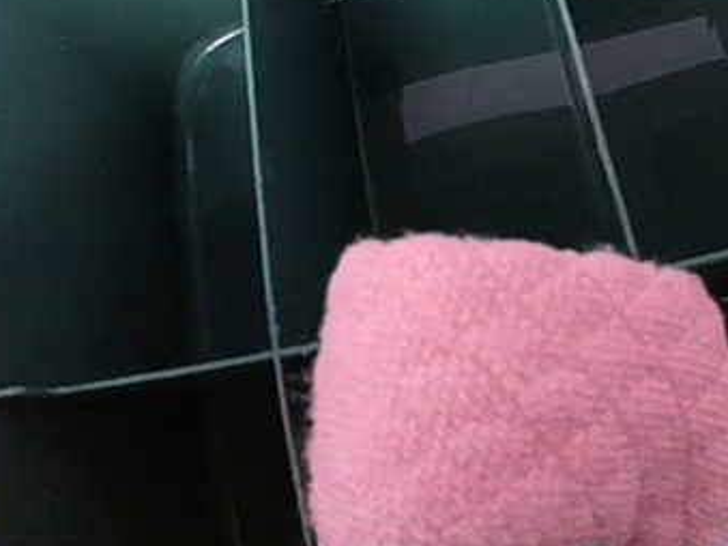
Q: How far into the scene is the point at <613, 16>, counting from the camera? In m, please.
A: 0.179
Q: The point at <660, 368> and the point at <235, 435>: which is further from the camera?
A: point at <235, 435>
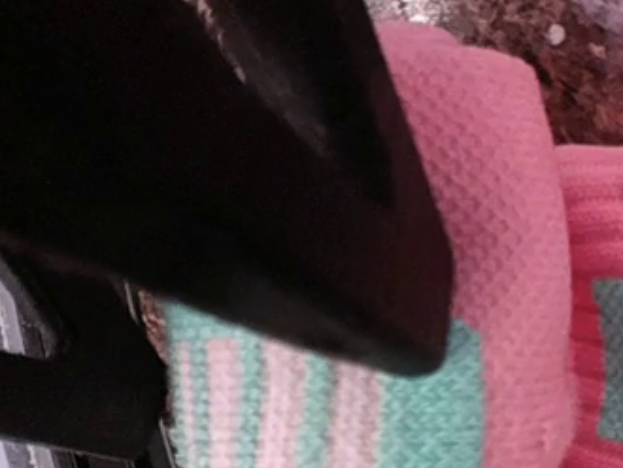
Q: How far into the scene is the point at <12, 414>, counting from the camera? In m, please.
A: 0.065
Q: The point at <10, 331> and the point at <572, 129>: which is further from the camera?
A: point at <10, 331>
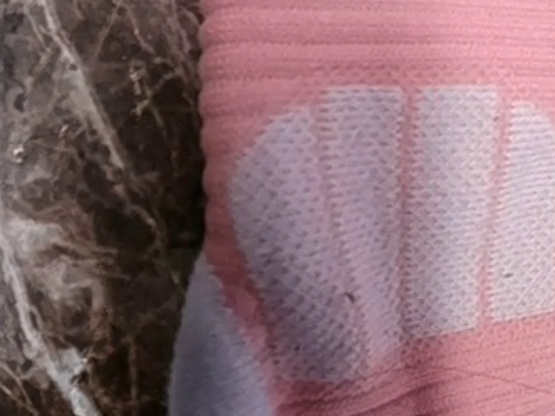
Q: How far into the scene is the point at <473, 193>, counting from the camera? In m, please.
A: 0.084
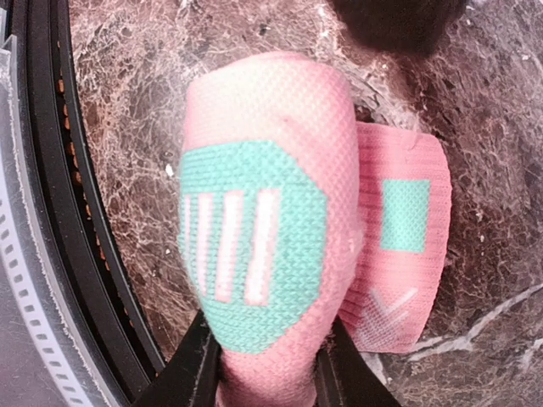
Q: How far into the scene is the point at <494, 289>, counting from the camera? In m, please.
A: 0.087
